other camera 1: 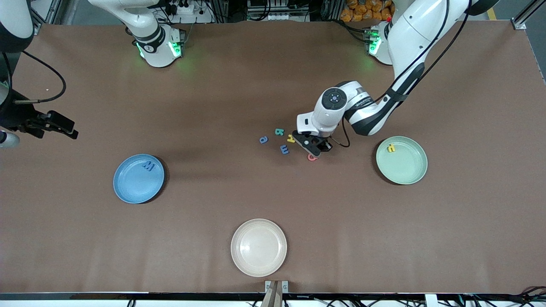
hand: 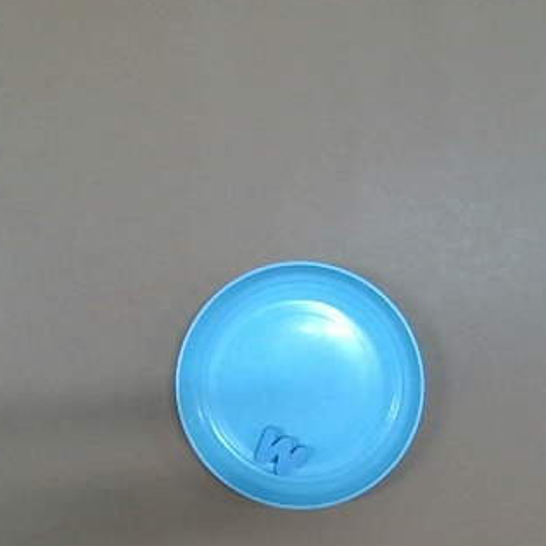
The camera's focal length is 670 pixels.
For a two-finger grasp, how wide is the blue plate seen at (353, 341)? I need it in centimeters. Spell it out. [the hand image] Twenty centimetres
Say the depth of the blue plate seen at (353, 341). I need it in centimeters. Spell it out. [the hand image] Fifty-four centimetres
